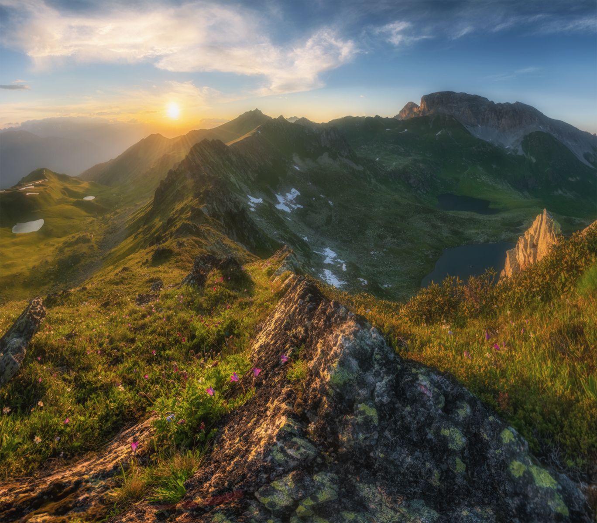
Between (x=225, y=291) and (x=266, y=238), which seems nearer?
(x=225, y=291)

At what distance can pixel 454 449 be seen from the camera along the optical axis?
414 centimetres

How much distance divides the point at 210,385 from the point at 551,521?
5.26 meters

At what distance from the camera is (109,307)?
15.5m

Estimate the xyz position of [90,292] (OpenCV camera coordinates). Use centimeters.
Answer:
(-1625, 240, 2381)

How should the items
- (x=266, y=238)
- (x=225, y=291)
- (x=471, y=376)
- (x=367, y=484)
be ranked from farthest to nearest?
(x=266, y=238), (x=225, y=291), (x=471, y=376), (x=367, y=484)

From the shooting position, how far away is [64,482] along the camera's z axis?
4887 mm

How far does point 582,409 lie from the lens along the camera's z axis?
3.92 m

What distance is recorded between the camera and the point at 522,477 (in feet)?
12.0

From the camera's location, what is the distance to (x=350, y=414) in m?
4.72

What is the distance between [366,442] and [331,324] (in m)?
2.21

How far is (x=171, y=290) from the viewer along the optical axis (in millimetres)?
15477

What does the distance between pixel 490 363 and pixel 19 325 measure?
41.4 feet

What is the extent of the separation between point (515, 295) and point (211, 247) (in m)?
38.9

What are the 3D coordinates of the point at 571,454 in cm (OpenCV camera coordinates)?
(329, 233, 369)

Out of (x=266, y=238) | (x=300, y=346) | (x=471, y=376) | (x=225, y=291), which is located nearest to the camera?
(x=471, y=376)

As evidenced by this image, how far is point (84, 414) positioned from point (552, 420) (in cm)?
885

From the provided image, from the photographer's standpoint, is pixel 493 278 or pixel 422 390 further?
pixel 493 278

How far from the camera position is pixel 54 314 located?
13.4 m

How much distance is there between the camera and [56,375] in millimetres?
8305

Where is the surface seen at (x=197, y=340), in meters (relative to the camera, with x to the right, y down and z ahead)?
(-3.26, 2.54, 9.85)

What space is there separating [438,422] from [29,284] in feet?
273
